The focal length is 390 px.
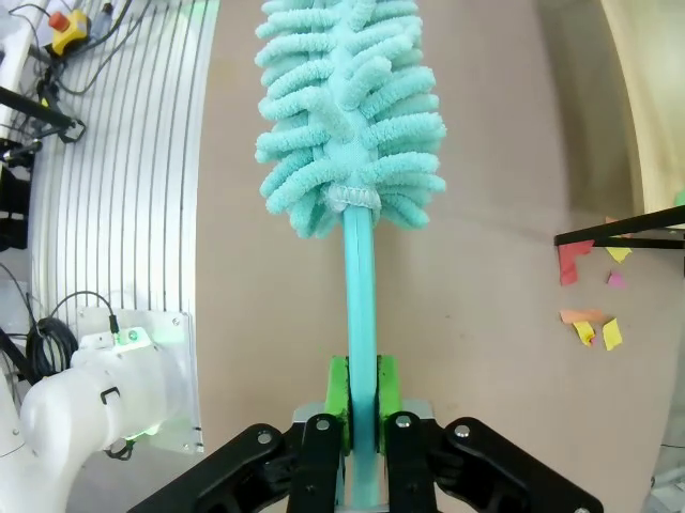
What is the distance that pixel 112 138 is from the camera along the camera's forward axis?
0.634m

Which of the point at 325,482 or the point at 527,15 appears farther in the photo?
the point at 527,15

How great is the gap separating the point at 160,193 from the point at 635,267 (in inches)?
26.83

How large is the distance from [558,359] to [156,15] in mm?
866

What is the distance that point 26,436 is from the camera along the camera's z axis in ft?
0.904

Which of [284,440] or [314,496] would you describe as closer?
[314,496]

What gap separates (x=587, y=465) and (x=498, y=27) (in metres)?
0.493

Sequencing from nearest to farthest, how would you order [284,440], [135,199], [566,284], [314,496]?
[314,496] < [284,440] < [566,284] < [135,199]

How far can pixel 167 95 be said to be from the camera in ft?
1.979

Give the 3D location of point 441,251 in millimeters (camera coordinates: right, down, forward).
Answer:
(107, -15, 370)

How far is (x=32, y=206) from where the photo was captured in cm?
69.8

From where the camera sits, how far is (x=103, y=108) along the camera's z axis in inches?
25.25

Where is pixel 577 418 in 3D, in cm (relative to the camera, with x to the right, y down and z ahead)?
(25.5, 15.7, 32.8)

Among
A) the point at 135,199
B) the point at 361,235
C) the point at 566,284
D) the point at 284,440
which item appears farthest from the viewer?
the point at 135,199

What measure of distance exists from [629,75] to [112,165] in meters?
0.769

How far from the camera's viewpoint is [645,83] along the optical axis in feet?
0.711

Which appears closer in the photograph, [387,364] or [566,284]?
[387,364]

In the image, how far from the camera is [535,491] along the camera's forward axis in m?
0.072

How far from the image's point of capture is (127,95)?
0.625 meters

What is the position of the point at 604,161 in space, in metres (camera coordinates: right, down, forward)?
(0.281, -0.109, 0.324)

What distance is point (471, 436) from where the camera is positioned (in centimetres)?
9.4

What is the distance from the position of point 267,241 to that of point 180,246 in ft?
0.831

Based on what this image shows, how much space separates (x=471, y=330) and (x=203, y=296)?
295mm
